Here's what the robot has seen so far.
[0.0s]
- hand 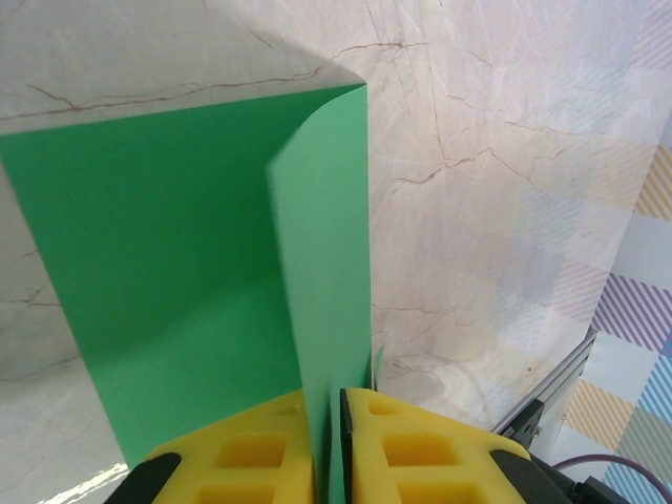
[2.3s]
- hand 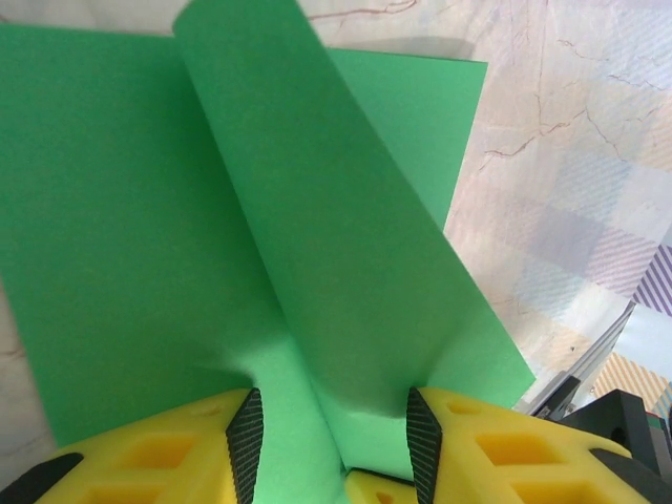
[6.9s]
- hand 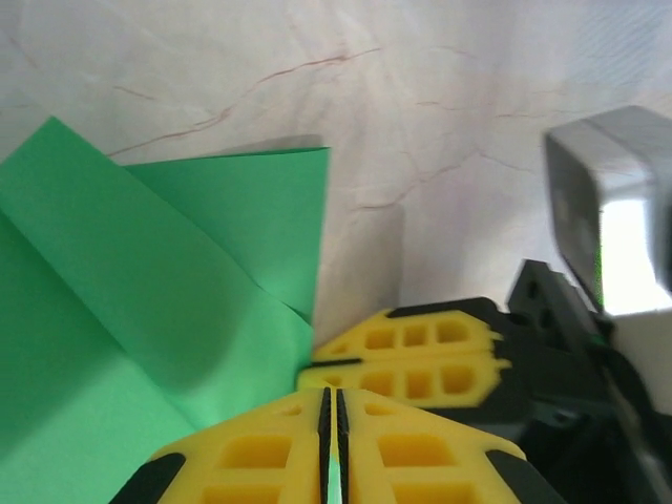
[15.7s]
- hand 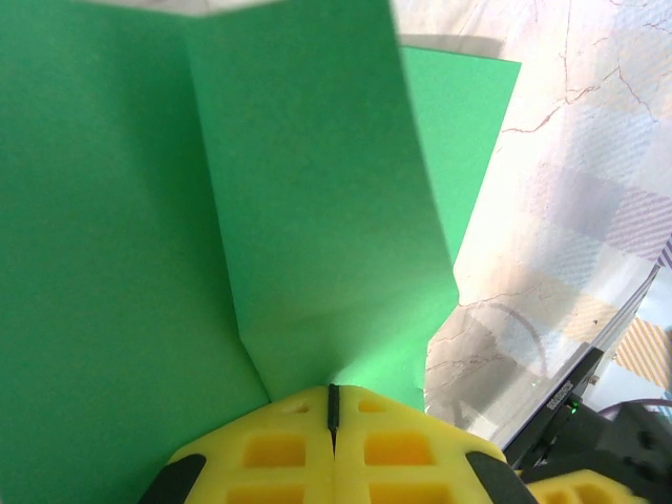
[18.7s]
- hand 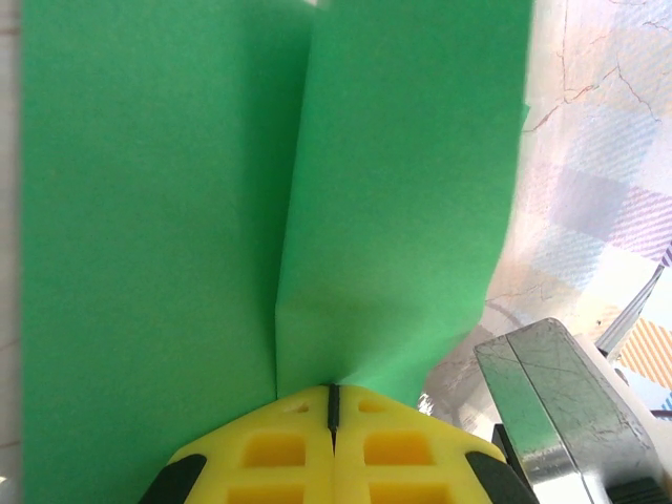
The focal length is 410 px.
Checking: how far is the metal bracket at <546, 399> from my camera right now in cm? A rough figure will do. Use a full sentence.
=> The estimated depth of the metal bracket at <546, 399> from the camera is 9 cm.
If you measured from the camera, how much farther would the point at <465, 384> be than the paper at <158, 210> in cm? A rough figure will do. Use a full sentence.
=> The difference in camera distance, the point at <465, 384> minus the paper at <158, 210>, is 11 cm.
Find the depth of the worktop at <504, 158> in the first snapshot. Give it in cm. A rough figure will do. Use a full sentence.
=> The scene depth at the worktop at <504, 158> in the first snapshot is 21 cm.
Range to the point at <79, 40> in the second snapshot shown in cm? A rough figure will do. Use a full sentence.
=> In camera coordinates, the point at <79, 40> in the second snapshot shown has a depth of 5 cm.
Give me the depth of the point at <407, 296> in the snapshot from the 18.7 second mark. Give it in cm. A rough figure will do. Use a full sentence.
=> The z-distance from the camera to the point at <407, 296> in the snapshot from the 18.7 second mark is 9 cm.
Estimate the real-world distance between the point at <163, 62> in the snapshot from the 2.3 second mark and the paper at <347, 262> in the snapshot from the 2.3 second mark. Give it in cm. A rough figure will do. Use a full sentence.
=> The distance from the point at <163, 62> in the snapshot from the 2.3 second mark to the paper at <347, 262> in the snapshot from the 2.3 second mark is 4 cm.
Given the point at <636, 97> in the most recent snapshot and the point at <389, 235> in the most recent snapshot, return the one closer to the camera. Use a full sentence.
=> Of the point at <389, 235> in the most recent snapshot and the point at <636, 97> in the most recent snapshot, the one nearer the lens is the point at <389, 235> in the most recent snapshot.
